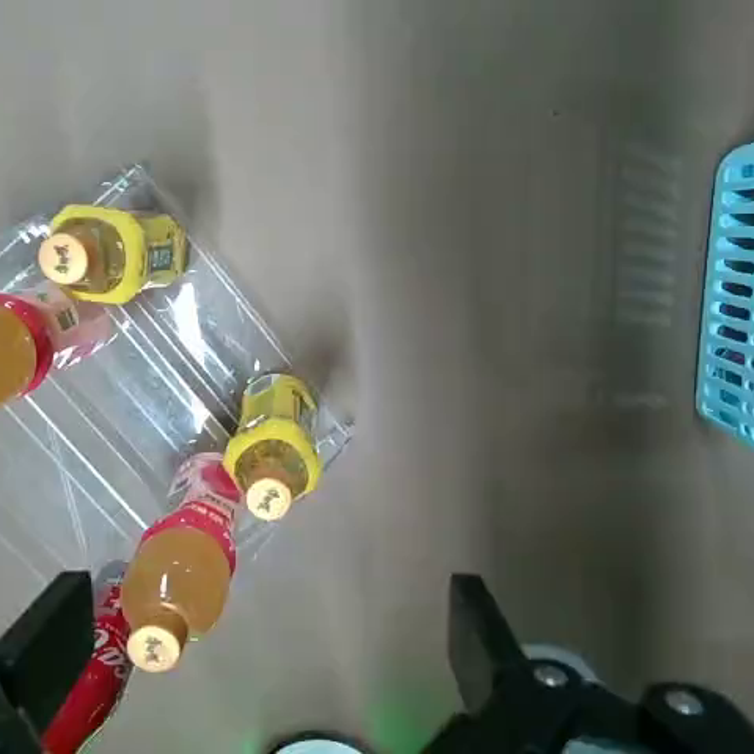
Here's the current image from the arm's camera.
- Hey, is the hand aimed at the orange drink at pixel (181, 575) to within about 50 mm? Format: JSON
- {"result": false}
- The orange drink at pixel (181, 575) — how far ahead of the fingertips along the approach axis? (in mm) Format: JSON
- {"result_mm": 193}
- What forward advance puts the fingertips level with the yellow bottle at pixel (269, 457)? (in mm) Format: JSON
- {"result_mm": 250}
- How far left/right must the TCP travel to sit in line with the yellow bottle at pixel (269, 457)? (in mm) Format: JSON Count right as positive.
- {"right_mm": -21}
